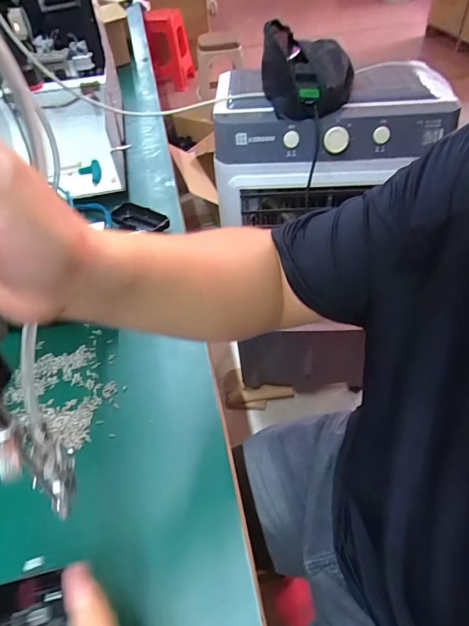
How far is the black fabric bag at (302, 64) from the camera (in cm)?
69.2
